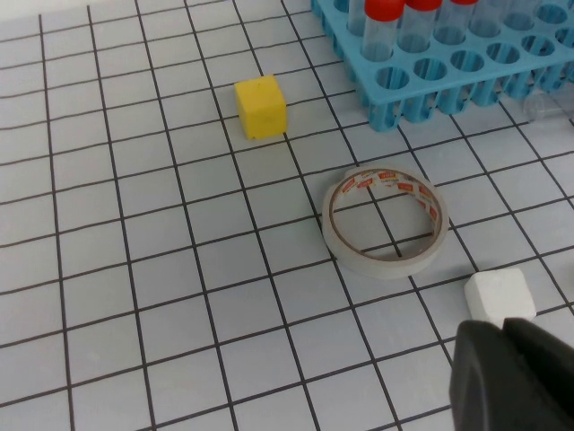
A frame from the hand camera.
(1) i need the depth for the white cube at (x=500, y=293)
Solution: 37.4 cm
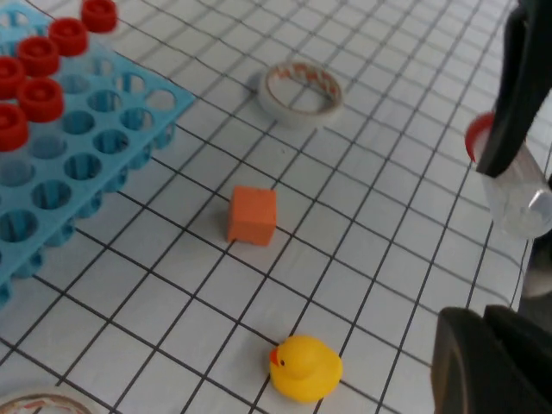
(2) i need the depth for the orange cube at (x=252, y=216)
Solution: 41.4 cm
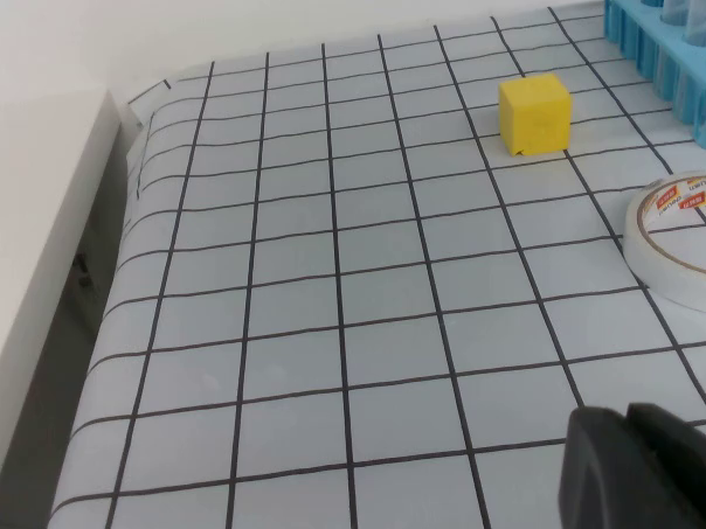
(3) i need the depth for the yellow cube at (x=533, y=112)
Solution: 44.3 cm
